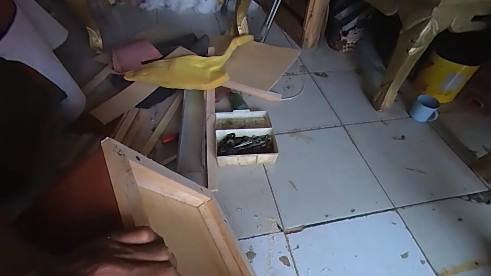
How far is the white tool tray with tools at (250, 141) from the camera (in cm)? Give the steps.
Edge pixels: (215, 138), (275, 138)
Actual span: about 17.9 cm
Apparent span = 275 - 215 = 60 px
Focal length: about 260 px
Distance from the camera = focal length * actual span / apparent span = 260 * 17.9 / 60 = 77.6 cm
